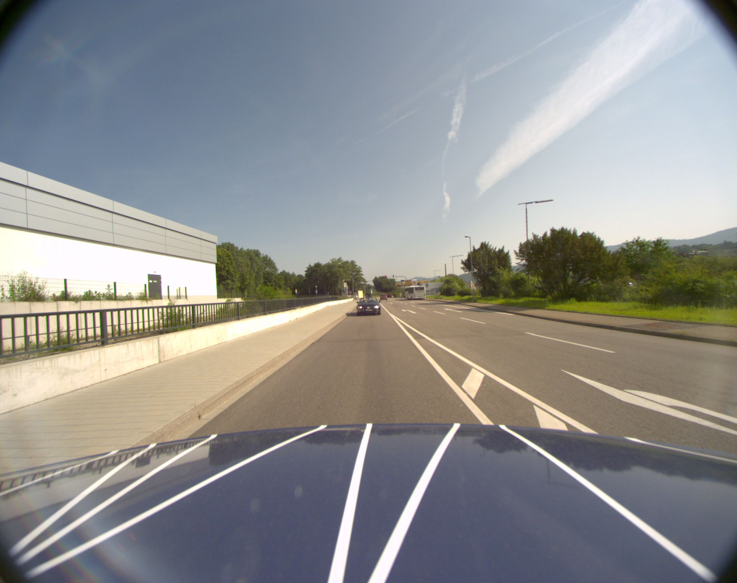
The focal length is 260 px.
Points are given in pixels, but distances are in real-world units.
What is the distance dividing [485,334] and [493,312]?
10647 millimetres

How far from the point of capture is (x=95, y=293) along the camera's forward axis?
14.2m

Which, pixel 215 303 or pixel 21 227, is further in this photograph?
pixel 215 303

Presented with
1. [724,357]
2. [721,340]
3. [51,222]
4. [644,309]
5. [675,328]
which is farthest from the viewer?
[51,222]

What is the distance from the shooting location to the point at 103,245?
17079mm

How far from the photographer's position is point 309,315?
66.1ft

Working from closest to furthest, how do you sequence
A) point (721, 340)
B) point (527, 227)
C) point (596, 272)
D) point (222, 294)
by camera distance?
point (721, 340), point (596, 272), point (527, 227), point (222, 294)

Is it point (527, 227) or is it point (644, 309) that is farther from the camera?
point (527, 227)

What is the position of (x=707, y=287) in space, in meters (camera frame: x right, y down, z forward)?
(14.54, -0.29, 11.15)

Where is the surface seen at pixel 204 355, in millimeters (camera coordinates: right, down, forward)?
(-4722, 1738, 7407)

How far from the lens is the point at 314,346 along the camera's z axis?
341 inches

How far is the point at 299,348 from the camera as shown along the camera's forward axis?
312 inches

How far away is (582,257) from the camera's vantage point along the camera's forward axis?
1726cm

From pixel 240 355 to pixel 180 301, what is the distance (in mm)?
18978

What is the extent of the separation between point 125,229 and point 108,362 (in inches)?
756

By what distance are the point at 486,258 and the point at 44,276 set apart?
36.9m

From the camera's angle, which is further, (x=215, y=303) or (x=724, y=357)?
(x=215, y=303)

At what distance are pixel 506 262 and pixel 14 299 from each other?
40.8 m

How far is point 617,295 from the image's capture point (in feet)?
54.9

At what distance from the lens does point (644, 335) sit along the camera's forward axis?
8.44 metres

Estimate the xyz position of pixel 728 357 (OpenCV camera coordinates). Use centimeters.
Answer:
(821, 144, 592)

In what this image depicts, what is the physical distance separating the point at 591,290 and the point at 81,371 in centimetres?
2352

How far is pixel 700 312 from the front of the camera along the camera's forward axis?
33.2 feet
